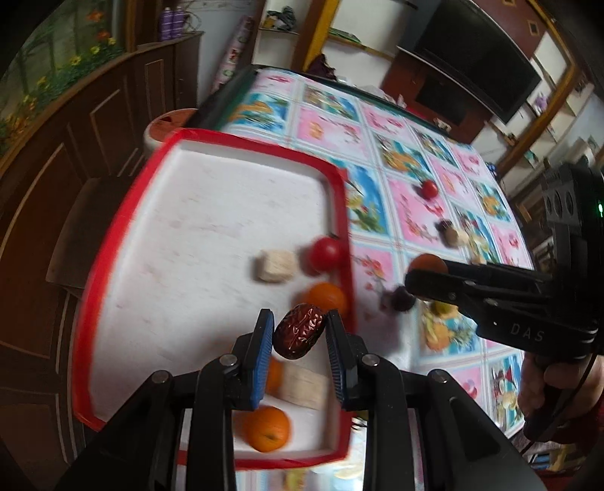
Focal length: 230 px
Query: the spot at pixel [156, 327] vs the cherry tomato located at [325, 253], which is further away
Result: cherry tomato located at [325, 253]
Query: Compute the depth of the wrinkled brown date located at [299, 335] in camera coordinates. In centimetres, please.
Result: 11.0
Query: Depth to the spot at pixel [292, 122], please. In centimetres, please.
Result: 33.2
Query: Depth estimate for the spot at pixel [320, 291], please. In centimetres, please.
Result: 17.7
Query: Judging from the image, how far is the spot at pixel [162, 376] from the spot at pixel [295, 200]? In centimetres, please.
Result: 21.8
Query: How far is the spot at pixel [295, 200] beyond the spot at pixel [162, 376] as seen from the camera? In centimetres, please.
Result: 18.7
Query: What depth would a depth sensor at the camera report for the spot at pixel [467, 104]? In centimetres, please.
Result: 119.0
